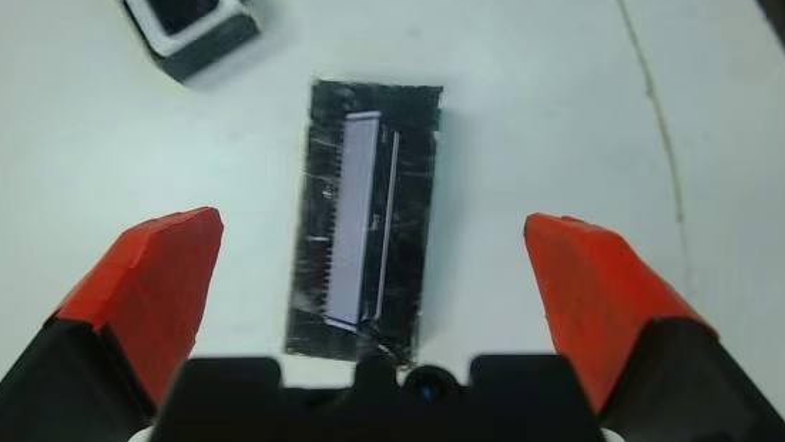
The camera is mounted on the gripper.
Report the depth value at the lid.
(A) 0.060 metres (B) 0.102 metres (C) 0.174 metres
(C) 0.174 metres
how big is the lid lengthwise
(A) 0.016 metres (B) 0.030 metres (C) 0.059 metres (D) 0.114 metres
(D) 0.114 metres
I'm wondering whether the lid is less wide than 0.04 metres.
(A) Yes (B) No
(B) No
